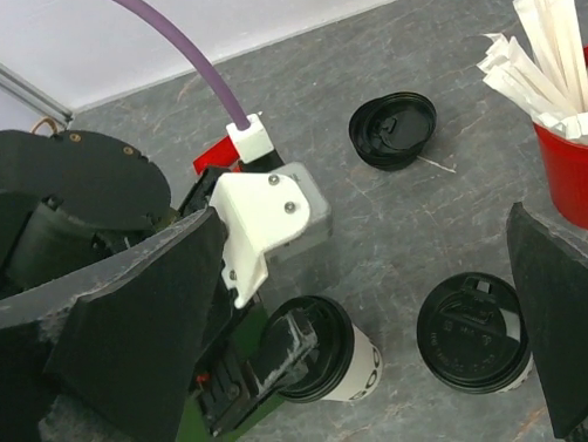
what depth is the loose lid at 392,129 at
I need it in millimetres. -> Roughly 610 mm
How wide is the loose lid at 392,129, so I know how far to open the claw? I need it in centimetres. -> Roughly 10.6 cm
